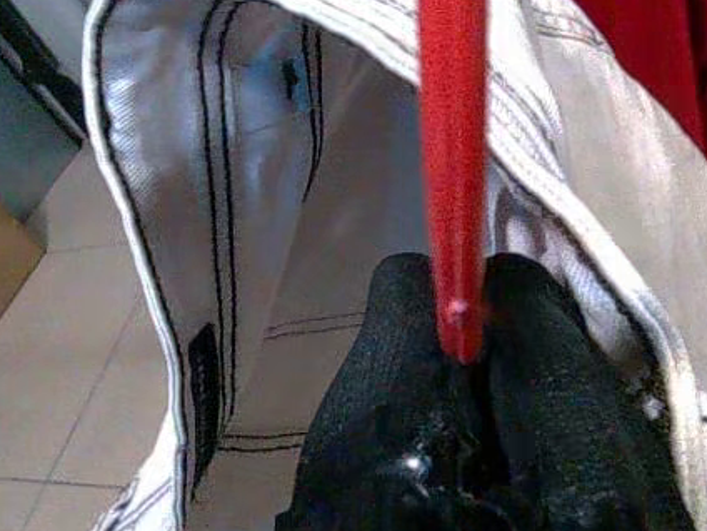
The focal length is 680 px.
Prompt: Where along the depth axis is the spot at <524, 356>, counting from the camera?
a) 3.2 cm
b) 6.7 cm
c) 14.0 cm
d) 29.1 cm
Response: b

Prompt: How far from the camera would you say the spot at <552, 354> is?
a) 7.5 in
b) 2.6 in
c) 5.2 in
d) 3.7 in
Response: b

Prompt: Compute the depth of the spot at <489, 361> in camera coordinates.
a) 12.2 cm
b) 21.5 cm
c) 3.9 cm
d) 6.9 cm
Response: d

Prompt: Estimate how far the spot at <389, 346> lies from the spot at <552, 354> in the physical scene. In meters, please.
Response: 0.016 m.

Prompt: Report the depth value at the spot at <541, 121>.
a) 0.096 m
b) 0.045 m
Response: a

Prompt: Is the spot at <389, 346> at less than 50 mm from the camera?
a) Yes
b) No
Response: b

